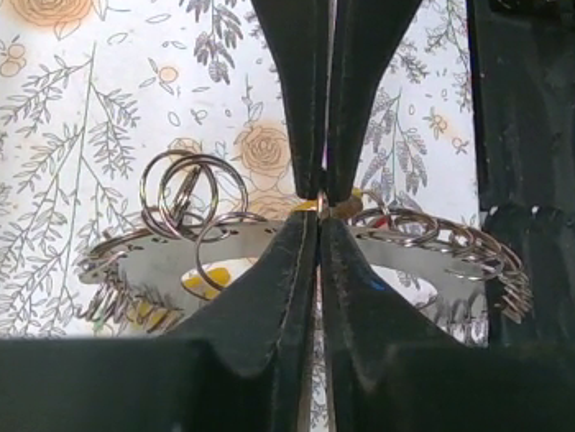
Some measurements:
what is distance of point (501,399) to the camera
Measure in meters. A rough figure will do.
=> roughly 0.03 metres
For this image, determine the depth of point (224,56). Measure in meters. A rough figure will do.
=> roughly 0.34 metres
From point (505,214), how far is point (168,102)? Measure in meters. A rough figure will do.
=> roughly 0.18 metres
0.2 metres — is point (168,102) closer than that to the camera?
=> no
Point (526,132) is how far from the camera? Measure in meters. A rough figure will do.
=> roughly 0.35 metres
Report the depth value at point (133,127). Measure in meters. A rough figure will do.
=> roughly 0.32 metres
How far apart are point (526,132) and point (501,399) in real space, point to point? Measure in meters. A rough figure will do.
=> roughly 0.35 metres
